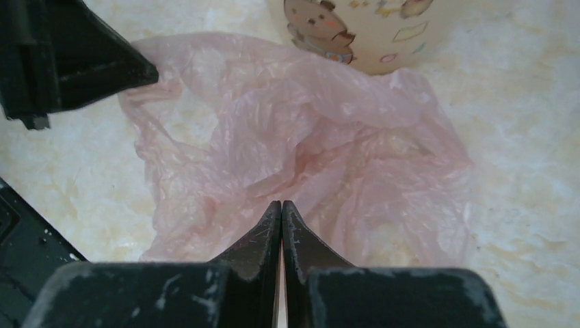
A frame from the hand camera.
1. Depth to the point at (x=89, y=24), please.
17.1 cm.
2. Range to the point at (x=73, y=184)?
34.2 cm.
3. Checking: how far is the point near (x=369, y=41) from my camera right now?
24.4 cm.
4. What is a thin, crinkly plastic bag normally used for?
It is normally used for holding or carrying things, such as rubbish or shopping.
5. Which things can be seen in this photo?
A crumpled pink plastic bag, part of a pale container with printed pictures, a pale mottled surface, and dark gripper parts are in view.
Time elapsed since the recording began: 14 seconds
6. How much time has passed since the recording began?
14 seconds have passed since the recording began.
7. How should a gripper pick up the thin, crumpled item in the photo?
Pinch a raised fold gently and lift slowly.
